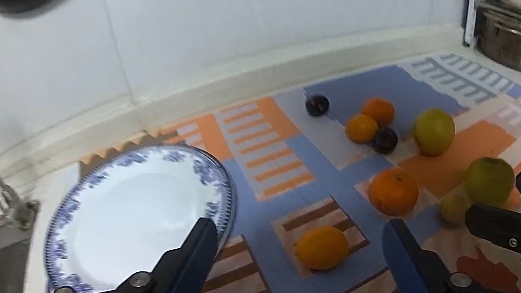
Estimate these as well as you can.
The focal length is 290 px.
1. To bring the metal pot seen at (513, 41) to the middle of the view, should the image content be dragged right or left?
Left
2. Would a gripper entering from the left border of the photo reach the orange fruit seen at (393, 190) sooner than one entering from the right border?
No
